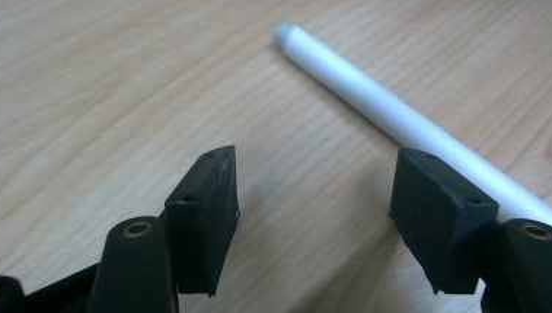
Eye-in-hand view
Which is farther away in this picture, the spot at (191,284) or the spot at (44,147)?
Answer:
spot at (44,147)
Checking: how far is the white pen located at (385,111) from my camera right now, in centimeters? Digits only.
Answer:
11.6
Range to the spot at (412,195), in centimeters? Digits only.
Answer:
7.8
